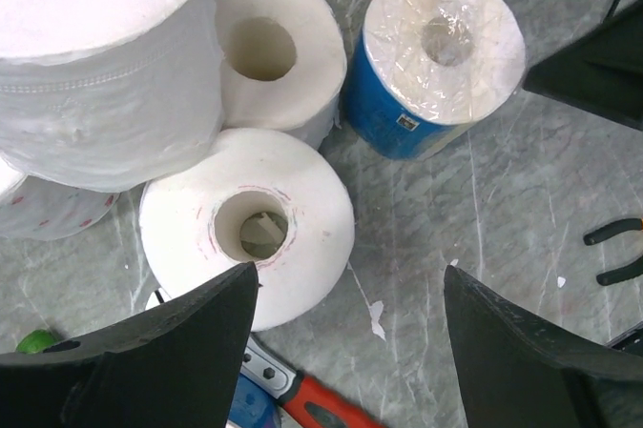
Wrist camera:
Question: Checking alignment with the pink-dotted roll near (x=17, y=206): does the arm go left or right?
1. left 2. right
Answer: 1

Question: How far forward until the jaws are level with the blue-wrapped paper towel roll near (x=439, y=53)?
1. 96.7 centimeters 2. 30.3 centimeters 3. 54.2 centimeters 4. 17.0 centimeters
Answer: 4

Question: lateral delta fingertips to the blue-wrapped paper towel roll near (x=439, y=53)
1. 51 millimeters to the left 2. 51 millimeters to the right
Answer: 2

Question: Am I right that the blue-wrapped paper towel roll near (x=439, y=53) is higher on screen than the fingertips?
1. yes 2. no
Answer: 1

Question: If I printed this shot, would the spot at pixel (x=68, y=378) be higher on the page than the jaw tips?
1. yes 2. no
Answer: 2

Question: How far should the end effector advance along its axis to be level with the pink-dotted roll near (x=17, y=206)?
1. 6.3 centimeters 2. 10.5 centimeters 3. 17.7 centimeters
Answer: 1

